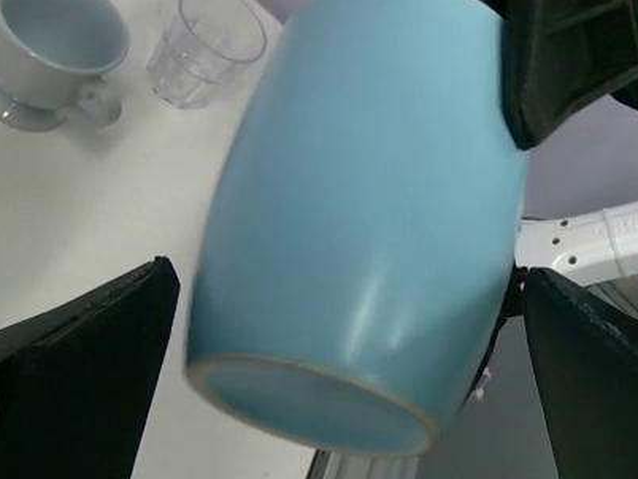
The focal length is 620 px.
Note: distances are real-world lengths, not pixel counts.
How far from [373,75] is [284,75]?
0.080ft

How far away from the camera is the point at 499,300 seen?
133 millimetres

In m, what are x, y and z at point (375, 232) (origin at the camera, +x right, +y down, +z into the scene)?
(0.011, -0.001, 0.120)

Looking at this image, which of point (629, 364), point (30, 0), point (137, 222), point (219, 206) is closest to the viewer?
point (629, 364)

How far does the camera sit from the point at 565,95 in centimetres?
16.9

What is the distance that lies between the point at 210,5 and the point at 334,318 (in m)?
0.487

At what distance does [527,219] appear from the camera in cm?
58.2

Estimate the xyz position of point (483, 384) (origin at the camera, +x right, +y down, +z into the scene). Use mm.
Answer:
(180, 159, 675)

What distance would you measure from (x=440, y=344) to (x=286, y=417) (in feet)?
0.123

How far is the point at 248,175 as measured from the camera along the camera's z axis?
0.449ft

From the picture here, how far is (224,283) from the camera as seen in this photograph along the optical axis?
0.411 feet

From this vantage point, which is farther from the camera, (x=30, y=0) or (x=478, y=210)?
(x=30, y=0)

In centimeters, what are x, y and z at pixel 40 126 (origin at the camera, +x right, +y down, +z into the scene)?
(-21.1, -8.7, 48.6)

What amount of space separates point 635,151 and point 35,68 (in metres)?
0.672

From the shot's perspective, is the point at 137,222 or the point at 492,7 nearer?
the point at 492,7

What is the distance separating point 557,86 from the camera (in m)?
0.162

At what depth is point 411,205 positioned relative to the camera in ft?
0.406

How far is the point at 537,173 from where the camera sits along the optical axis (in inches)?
32.19

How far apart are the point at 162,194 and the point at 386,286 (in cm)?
44.2

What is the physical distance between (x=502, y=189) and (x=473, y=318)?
0.102ft

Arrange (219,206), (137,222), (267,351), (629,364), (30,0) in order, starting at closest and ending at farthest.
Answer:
(629,364)
(267,351)
(219,206)
(30,0)
(137,222)

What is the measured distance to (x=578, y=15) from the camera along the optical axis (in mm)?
178

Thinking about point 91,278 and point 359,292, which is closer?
point 359,292
